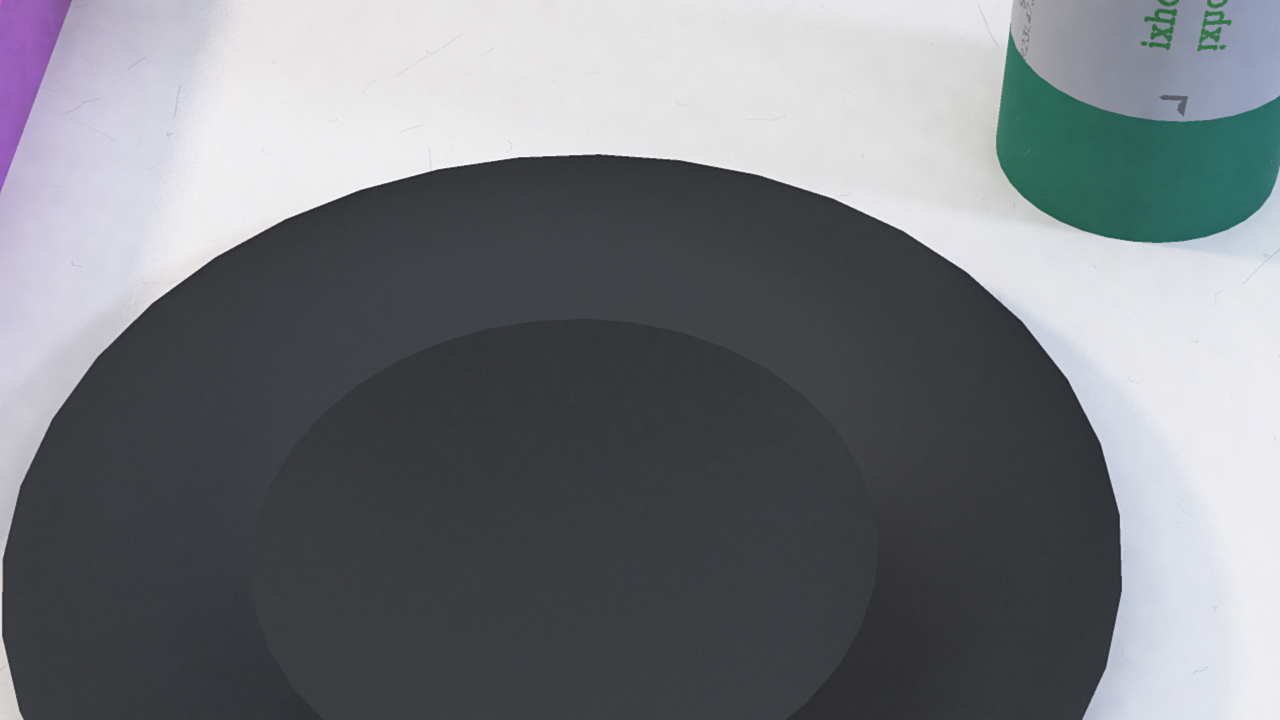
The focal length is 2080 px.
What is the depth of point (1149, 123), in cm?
51.6
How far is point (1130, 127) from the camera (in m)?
0.52
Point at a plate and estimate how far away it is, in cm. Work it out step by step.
Pixel: (568, 472)
Opposite edges: (44, 437), (1096, 437)
Span in pixels = 1096 - 44 = 1052 px
Physical span ≈ 24.2 cm
Distance from the camera = focal length × physical span / span in pixels = 2080 × 24.2 / 1052 = 47.8 cm
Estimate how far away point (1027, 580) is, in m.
0.45
